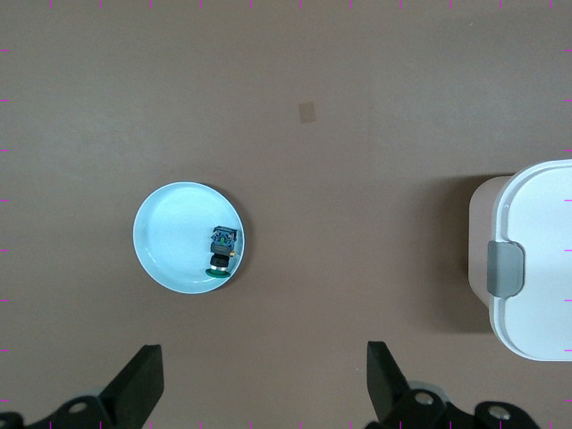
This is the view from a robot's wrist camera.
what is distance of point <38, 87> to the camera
56.1 centimeters

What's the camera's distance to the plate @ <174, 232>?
57.5 centimeters

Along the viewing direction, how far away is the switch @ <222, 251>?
54.2 centimeters

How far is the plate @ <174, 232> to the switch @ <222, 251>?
9.7 centimeters

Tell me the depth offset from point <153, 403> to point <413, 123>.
38.1 centimeters

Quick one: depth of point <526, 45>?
49.3 centimeters

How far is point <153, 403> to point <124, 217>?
50.0 centimeters

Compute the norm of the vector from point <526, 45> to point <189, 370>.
74.4 centimeters

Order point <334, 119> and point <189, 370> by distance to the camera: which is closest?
point <334, 119>

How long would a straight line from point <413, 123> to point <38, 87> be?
60.2 centimeters

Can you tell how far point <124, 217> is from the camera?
58.2 centimeters

